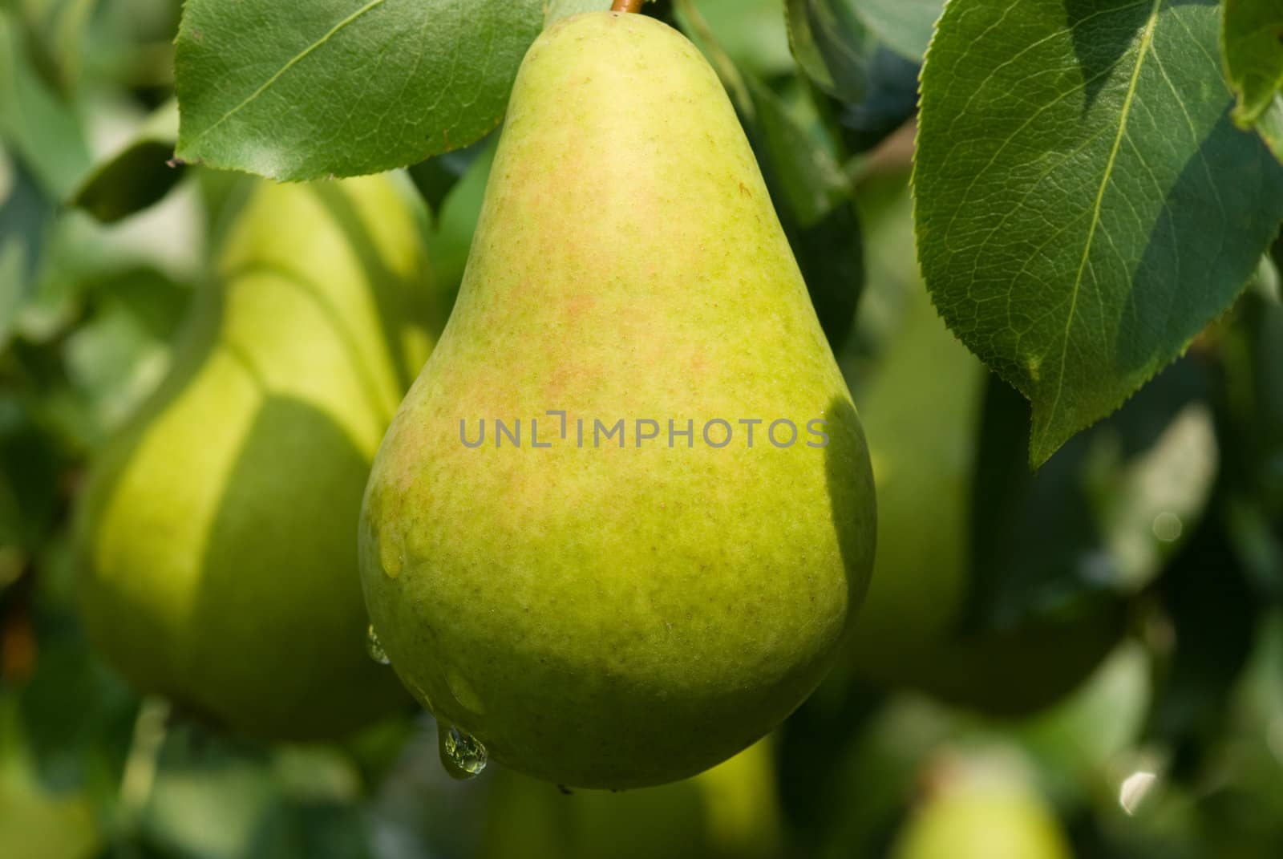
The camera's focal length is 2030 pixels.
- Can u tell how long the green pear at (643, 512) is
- about 4 inches
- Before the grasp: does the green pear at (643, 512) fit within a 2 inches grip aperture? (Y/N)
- N
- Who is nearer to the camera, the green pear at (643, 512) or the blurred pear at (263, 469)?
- the green pear
